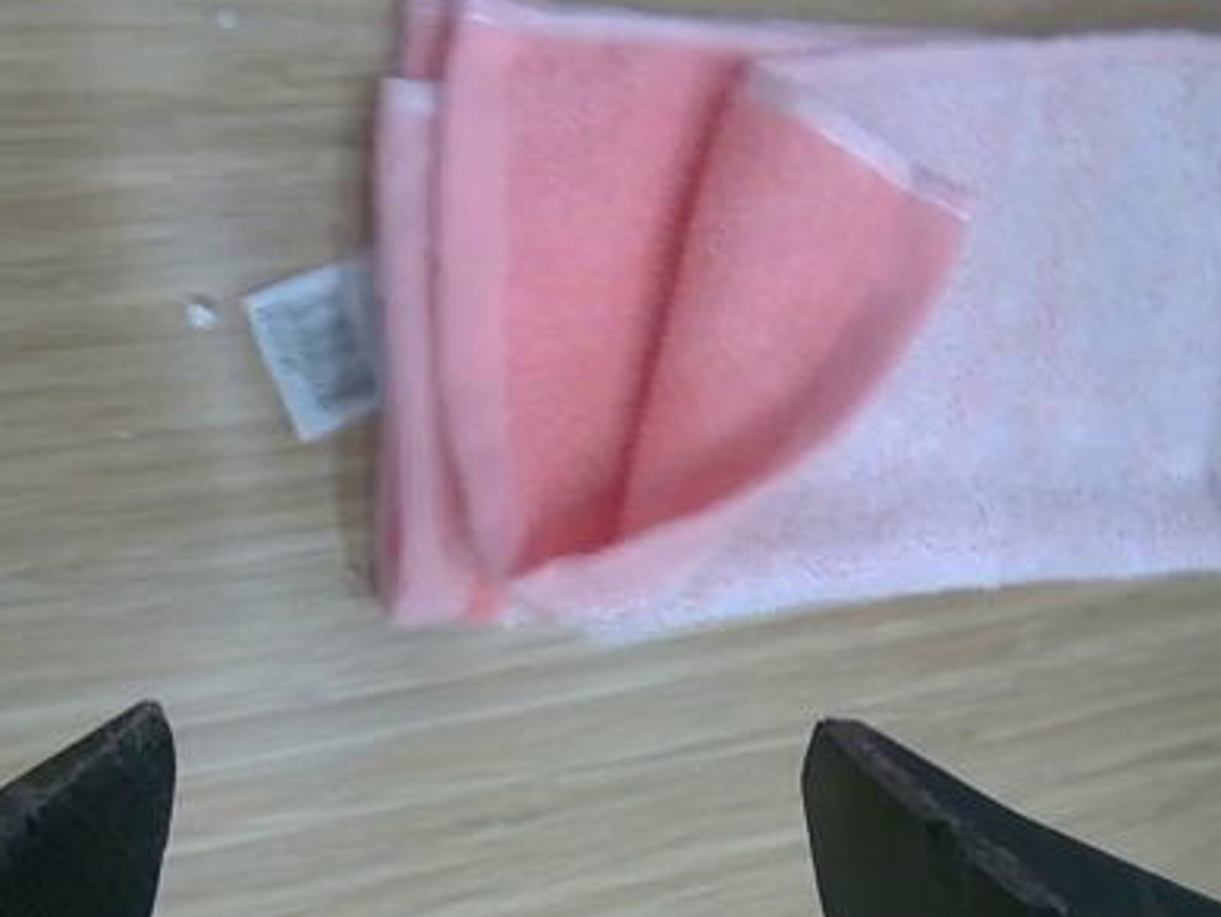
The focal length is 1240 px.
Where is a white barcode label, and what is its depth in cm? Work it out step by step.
Position in the image: (318, 315)
Edge pixels: (302, 274), (356, 418)
Size in pixels = sqrt((356 - 302)^2 + (418 - 274)^2) = 154 px
Physical size ≈ 3.0 cm
Depth = focal length * physical size / size in pixels = 1240 * 3.0 / 154 = 24.2 cm
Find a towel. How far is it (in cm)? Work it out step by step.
Position in the image: (779, 315)
Edge pixels: (823, 603), (860, 29)
Size in pixels = sqrt((860 - 823)^2 + (603 - 29)^2) = 575 px
Physical size ≈ 12.5 cm
Depth = focal length * physical size / size in pixels = 1240 * 12.5 / 575 = 27.0 cm
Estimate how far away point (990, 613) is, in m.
0.325
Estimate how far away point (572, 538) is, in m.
0.257
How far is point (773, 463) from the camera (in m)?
0.252
